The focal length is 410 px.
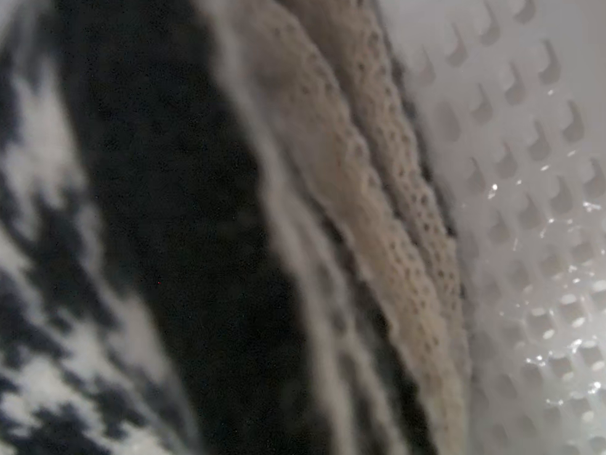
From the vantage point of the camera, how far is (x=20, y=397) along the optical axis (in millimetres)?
91

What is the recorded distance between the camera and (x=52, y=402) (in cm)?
8.8

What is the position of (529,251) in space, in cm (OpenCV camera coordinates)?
(6.6, 0.6, 11.0)

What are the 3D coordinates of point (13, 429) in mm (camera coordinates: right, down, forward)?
(-58, 39, 97)

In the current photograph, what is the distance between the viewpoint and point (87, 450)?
9.3 centimetres

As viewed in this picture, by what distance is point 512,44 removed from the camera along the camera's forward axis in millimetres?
96

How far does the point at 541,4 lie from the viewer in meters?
0.091

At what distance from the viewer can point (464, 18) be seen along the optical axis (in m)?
0.099

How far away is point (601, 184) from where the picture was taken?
0.097 m

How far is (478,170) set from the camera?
109mm

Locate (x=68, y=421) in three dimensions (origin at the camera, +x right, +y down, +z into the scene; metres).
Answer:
(-0.044, 0.035, 0.089)

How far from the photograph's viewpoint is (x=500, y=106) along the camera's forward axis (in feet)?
0.334

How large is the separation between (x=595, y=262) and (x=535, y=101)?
4.6cm
